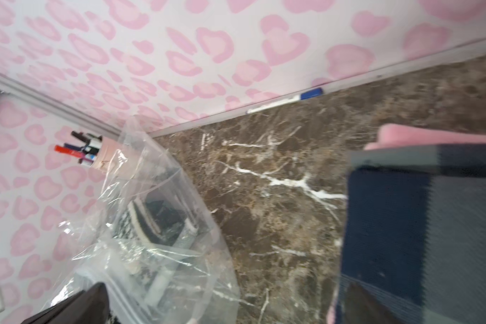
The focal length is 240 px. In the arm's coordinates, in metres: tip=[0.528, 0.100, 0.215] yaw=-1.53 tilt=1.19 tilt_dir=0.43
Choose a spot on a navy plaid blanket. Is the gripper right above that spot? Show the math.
Navy plaid blanket: pixel (454, 249)
Where the gripper would land: (374, 314)
Gap right in the image ~ 0.074 m
Gap up in the image ~ 0.028 m
Image right, in the arm's axes = (cos(yaw), sin(yaw)) = (cos(-1.53), sin(-1.53)) = (0.041, -0.999)
Image up, in the arm's axes = (-sin(yaw), cos(yaw)) = (0.999, 0.041)
Move = gap right * image right + gap up * image up = 0.074 * (0.041, -0.999) + 0.028 * (0.999, 0.041) = (0.031, -0.073) m
Target = tip + move = (0.528, 0.100) + (0.031, -0.073) = (0.559, 0.027) m
Length of the move = sqrt(0.031**2 + (-0.073)**2) = 0.079 m
Lined up (within 0.02 m)? 0.079 >= 0.02, so no
